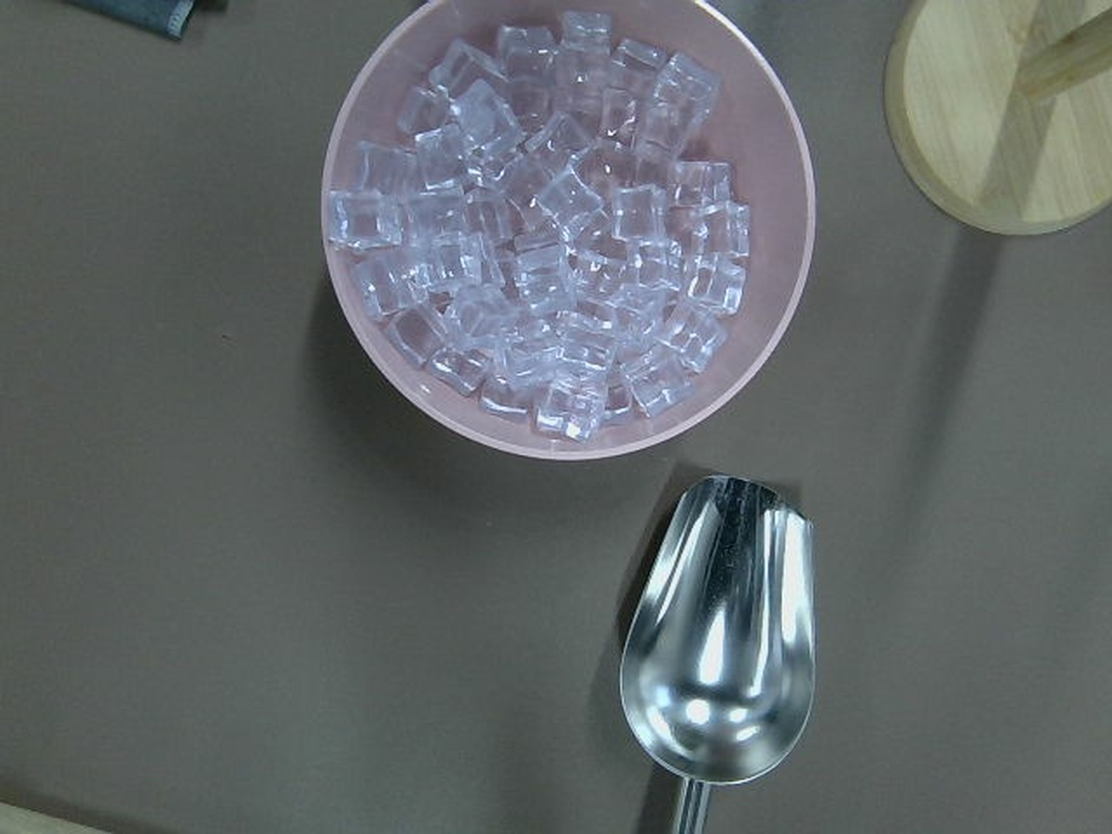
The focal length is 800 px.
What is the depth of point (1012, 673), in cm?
44.4
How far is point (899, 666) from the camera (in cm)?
44.1
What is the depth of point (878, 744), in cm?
44.3
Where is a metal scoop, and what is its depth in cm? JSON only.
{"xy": [720, 643], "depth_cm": 40.6}
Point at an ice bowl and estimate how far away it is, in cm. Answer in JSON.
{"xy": [751, 131], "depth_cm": 35.0}
